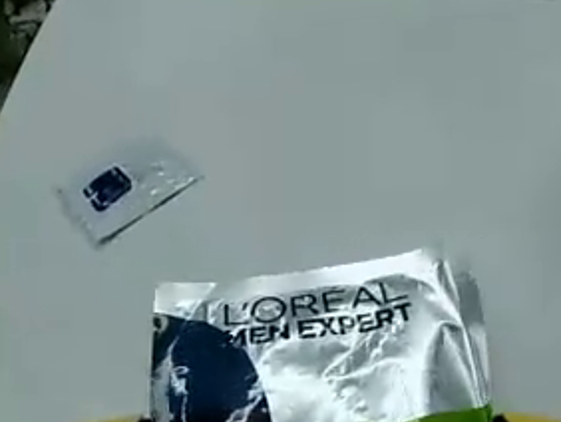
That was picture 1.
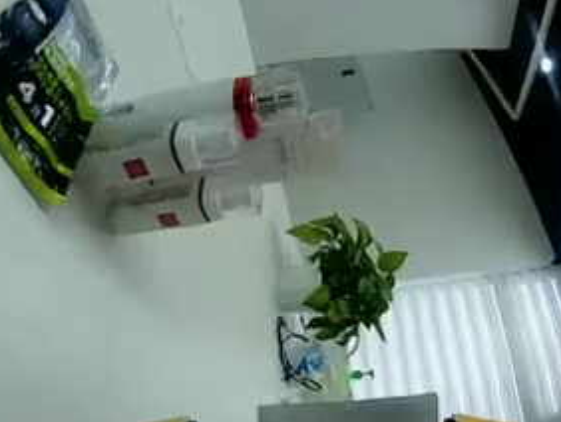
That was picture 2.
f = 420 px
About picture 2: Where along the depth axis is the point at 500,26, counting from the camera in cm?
270.5 cm
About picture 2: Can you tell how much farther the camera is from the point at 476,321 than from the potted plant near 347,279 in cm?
133.7 cm
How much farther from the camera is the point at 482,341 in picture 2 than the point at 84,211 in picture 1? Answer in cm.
218.2 cm
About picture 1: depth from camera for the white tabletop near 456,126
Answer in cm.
21.6 cm
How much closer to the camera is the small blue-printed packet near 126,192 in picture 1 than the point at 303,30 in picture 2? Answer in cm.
265.1 cm
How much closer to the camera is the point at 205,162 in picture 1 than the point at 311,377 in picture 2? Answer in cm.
92.5 cm
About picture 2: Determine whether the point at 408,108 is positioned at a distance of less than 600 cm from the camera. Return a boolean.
true
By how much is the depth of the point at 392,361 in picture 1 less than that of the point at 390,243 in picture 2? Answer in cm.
272.4 cm
